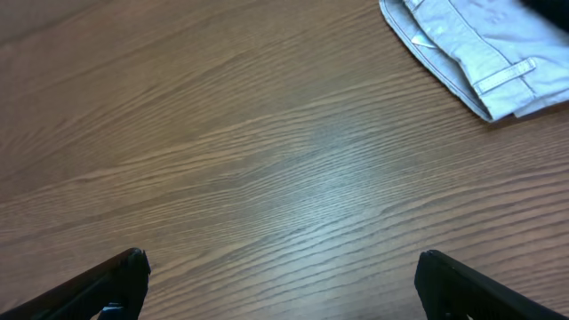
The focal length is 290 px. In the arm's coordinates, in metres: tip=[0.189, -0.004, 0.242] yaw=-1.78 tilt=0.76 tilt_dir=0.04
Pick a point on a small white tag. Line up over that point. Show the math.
Small white tag: at (420, 39)
Going straight down, the gripper lands at: (333, 252)
Gap right in the picture: about 0.122 m
Gap up in the picture: about 0.256 m
Picture right, in the arm's axes = (cos(yaw), sin(yaw)) = (cos(-1.78), sin(-1.78)) = (-0.208, -0.978)
Picture up, in the arm's axes = (-sin(yaw), cos(yaw)) = (0.978, -0.208)
Move = gap right * picture right + gap up * picture up = 0.122 * (-0.208, -0.978) + 0.256 * (0.978, -0.208) = (0.225, -0.173) m
Target = tip + move = (0.189, -0.004) + (0.225, -0.173) = (0.414, -0.177) m
Distance to move = sqrt(0.225^2 + (-0.173)^2) = 0.284 m
Lined up before the move (within 0.02 m)? 0.284 >= 0.02, so no
